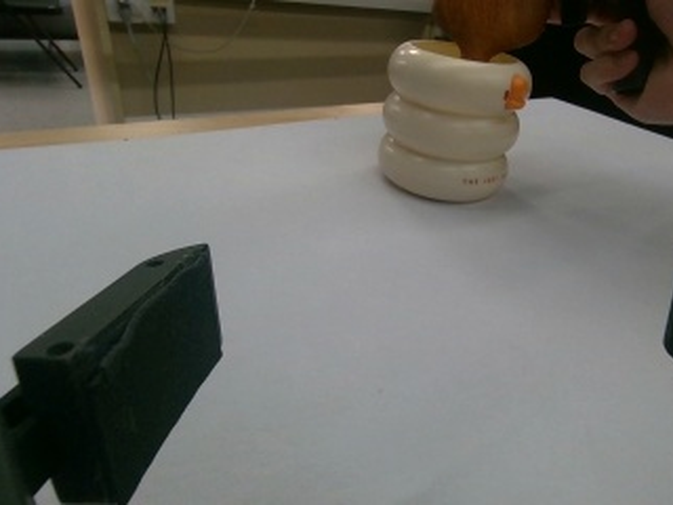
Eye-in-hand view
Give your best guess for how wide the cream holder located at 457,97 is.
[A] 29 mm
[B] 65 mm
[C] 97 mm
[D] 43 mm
[C] 97 mm
